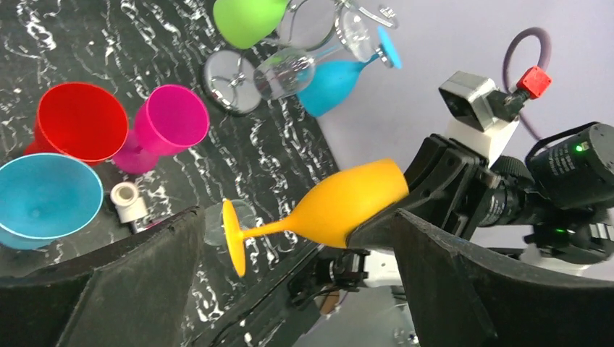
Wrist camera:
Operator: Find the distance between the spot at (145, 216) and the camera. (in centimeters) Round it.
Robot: 50 cm
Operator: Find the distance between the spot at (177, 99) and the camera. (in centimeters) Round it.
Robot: 42 cm
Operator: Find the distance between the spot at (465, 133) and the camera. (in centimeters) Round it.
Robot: 27 cm
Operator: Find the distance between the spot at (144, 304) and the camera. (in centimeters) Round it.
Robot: 9 cm
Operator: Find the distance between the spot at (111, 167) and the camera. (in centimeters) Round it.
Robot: 48 cm
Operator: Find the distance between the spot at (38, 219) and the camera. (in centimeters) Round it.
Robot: 37 cm
